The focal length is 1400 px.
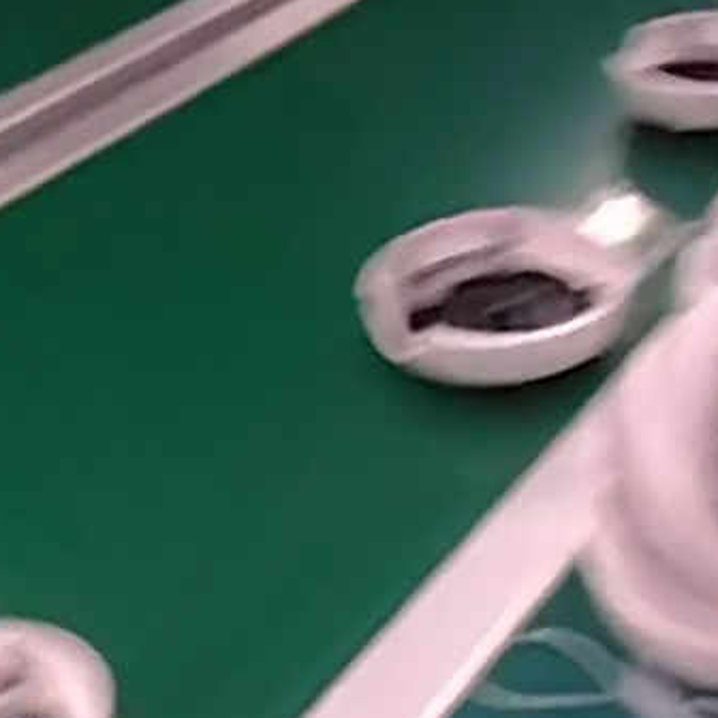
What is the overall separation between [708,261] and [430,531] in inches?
14.55

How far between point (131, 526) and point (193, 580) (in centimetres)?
5.6

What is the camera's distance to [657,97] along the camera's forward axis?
2.700 feet

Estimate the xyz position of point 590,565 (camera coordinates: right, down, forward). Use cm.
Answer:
(8.4, 7.5, 50.3)

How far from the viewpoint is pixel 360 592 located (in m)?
0.94

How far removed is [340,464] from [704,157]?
29.8cm

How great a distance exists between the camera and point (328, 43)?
3.840 ft

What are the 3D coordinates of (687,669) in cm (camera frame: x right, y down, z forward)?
(11.4, 10.8, 47.9)

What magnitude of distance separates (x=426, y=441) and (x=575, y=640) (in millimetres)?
383

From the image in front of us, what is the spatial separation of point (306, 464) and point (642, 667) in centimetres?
44.3

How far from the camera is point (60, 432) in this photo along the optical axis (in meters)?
0.92

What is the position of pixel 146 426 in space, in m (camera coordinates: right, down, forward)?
(-0.139, 0.044, 0.915)

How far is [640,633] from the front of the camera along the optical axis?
48.2 centimetres

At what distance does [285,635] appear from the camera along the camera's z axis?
95.5 centimetres

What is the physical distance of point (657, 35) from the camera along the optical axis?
90.2cm

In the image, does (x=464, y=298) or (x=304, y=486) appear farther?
(x=304, y=486)

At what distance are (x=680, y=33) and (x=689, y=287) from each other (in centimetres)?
35.1

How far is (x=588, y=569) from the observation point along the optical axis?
1.657ft

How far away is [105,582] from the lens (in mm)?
948
